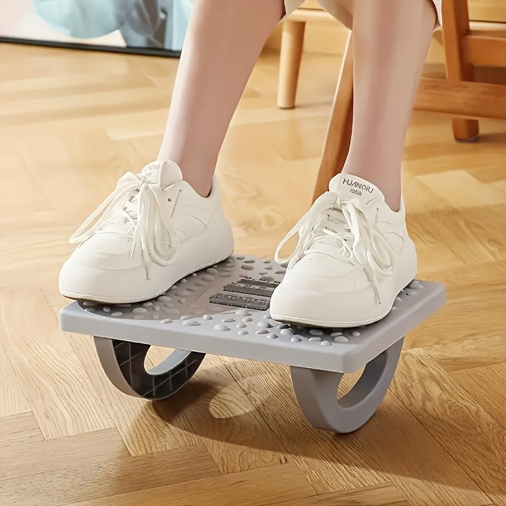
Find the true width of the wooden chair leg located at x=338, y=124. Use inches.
1.4 in
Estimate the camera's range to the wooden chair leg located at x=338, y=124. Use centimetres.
214.7 cm
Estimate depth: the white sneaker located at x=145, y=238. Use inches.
60.6 in
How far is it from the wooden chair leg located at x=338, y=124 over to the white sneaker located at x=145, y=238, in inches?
27.0 in
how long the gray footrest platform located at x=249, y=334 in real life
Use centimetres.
38.3 cm
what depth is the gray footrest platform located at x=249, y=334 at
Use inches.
57.4 in
